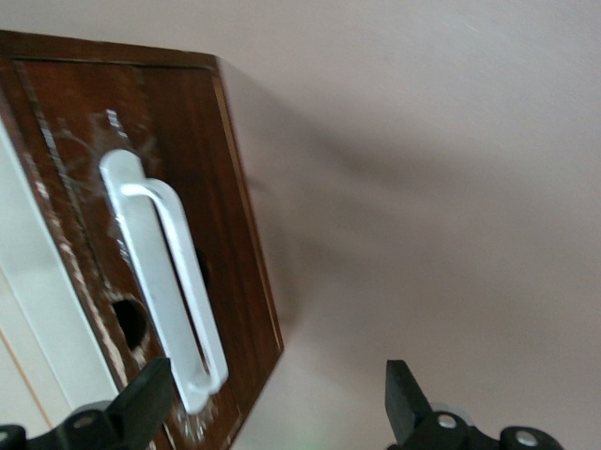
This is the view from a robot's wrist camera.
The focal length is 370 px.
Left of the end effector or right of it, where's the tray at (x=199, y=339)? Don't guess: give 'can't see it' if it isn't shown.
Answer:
can't see it
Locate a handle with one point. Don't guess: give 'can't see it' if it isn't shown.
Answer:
(x=164, y=281)
